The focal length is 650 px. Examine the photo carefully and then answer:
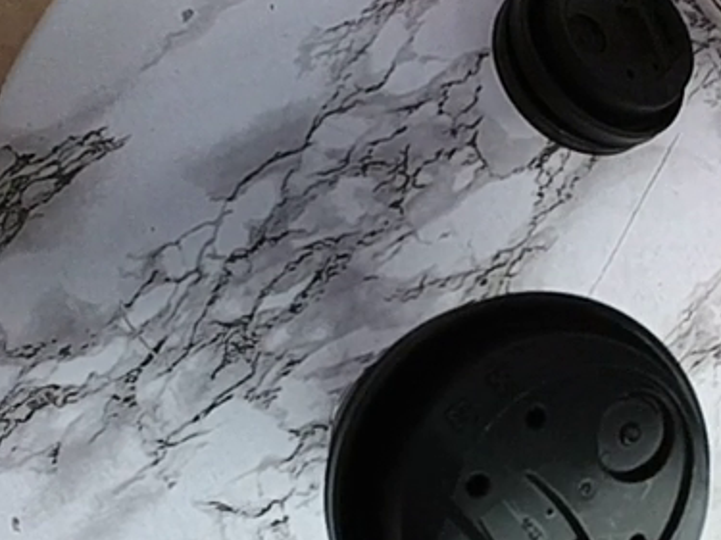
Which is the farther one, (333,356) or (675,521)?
(333,356)

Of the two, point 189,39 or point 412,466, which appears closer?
point 412,466

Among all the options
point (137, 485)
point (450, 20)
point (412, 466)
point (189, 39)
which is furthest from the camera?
point (450, 20)

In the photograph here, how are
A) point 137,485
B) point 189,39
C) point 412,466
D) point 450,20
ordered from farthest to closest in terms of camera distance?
point 450,20 → point 189,39 → point 137,485 → point 412,466

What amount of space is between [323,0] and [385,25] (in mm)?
27

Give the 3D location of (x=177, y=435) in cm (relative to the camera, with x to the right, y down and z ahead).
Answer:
(-6.6, 5.7, 22.0)

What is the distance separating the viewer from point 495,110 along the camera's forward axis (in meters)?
0.26

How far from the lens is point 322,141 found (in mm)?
242

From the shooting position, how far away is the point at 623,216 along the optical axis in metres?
0.26

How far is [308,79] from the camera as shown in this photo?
0.24 metres

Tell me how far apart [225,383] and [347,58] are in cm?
13.1

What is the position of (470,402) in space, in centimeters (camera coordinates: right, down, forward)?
(2.0, 2.4, 11.5)

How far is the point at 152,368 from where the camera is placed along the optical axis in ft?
0.73

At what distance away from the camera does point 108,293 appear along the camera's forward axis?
221 millimetres

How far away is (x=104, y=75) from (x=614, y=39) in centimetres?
20.2

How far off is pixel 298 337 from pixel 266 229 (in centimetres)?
4.0

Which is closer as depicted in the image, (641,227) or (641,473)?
(641,473)

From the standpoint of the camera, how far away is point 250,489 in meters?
0.22

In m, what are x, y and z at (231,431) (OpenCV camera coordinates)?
(-0.047, 0.056, 0.224)

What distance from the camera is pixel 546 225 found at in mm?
256

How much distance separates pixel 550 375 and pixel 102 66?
0.20m

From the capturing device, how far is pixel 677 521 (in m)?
0.12
